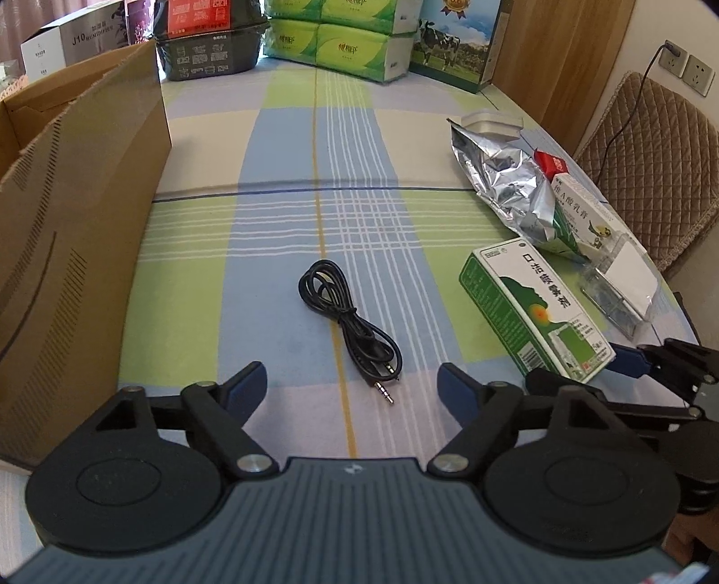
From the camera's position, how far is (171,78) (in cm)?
42.8

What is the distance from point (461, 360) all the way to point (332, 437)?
0.297ft

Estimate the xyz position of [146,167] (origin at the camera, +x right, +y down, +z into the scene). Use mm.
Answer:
(-175, -100, 232)

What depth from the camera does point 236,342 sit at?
18.8 centimetres

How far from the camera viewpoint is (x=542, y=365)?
17.3cm

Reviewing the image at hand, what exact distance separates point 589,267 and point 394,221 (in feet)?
0.563

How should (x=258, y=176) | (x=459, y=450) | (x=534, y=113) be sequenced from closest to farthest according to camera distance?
(x=459, y=450) < (x=258, y=176) < (x=534, y=113)

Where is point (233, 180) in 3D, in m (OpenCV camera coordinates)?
(-0.108, -0.096, 0.280)

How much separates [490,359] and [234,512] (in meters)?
0.186

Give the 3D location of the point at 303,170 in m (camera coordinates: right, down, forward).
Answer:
(-0.047, -0.106, 0.295)

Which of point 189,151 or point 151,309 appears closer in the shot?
point 151,309

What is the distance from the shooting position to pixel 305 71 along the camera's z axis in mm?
472

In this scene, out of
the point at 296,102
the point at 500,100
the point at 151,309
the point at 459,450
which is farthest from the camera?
the point at 500,100

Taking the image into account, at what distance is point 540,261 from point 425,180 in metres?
0.140

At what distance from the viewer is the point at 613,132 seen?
0.608 meters

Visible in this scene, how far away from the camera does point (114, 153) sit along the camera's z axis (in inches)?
6.60

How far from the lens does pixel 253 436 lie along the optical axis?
0.155m

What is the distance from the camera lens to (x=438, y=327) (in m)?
0.209

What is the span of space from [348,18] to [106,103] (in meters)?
0.411

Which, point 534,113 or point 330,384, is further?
point 534,113

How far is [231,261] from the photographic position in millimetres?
226

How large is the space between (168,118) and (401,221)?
339 millimetres

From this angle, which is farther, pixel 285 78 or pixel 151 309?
pixel 285 78
